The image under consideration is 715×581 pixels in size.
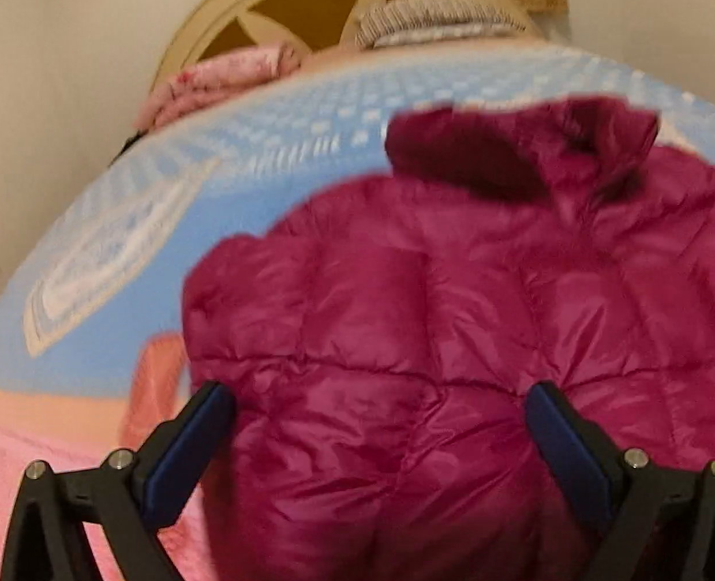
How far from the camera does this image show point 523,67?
55.2cm

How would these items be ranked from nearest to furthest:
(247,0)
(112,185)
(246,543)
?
(246,543), (112,185), (247,0)

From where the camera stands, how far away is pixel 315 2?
1116 millimetres

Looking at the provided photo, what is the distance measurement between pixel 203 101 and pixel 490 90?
0.879 meters

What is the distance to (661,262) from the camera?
14.8 centimetres

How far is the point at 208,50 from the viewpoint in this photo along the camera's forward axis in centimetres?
122.9

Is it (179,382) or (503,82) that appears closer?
(179,382)

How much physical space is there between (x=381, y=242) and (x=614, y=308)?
0.421ft

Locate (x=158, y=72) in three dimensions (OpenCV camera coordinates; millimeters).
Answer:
(-980, -1038, 1271)

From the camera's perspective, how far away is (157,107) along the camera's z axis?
0.929 metres

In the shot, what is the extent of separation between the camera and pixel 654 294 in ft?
0.442

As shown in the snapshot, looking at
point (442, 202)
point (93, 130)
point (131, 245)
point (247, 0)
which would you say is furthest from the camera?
point (93, 130)

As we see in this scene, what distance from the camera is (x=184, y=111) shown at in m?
0.930

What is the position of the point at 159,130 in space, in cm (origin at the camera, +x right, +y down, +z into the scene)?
(-64.4, -50.6, 92.3)

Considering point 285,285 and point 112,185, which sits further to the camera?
point 112,185

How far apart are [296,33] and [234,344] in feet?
5.175

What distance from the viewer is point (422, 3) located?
971 millimetres

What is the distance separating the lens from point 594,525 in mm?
55

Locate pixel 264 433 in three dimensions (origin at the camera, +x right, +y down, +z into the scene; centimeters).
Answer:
(-3.2, 4.8, 11.1)

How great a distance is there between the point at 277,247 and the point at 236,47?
1.589m

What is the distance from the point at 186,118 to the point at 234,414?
1.063 meters

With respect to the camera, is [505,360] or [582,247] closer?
[505,360]

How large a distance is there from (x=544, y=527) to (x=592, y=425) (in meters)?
0.041
